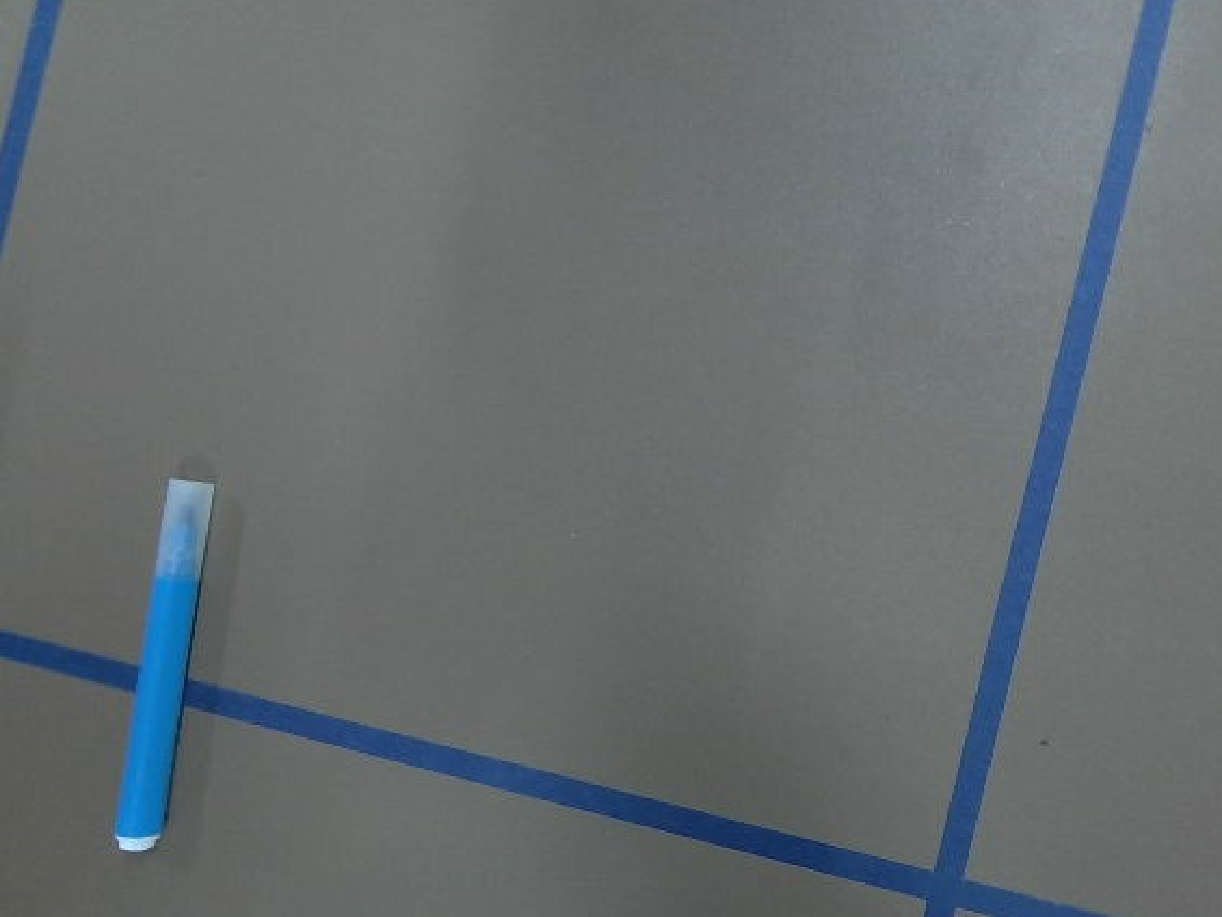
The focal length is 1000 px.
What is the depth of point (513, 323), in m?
0.36
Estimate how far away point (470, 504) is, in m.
0.36
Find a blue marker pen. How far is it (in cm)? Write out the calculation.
Location: (141, 812)
Endpoints: (136, 851), (190, 481)
Span in the image = √((190 − 136)² + (851 − 481)²) = 374 px
Physical span ≈ 13.2 cm
Distance = focal length × physical span / span in the image = 1000 × 13.2 / 374 = 35.3 cm
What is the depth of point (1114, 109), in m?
0.35
